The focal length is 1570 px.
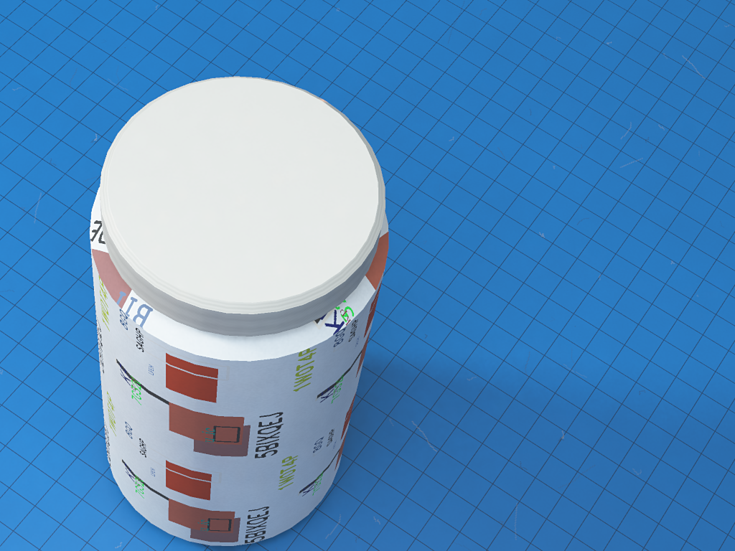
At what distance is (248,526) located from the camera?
1.573 ft

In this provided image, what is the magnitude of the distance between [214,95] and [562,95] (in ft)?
0.773

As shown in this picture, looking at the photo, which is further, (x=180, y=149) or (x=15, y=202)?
(x=15, y=202)

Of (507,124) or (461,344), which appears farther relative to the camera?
(507,124)

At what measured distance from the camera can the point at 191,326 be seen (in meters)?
0.379

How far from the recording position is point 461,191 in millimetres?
577

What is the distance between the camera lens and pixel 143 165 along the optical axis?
387 millimetres

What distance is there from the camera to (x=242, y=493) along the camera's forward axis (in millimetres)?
456

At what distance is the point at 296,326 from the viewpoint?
1.254 feet

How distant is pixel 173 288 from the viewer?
37.1cm

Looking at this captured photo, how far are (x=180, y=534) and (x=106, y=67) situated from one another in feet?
0.626

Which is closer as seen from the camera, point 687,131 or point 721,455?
point 721,455

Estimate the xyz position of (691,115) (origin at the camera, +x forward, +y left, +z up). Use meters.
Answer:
(0.607, -0.125, 0.062)

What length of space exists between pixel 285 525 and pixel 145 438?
7.0 centimetres

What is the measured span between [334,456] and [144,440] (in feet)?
0.212

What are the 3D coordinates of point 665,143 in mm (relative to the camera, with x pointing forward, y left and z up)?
(598, -113, 50)

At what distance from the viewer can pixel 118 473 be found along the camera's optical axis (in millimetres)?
487
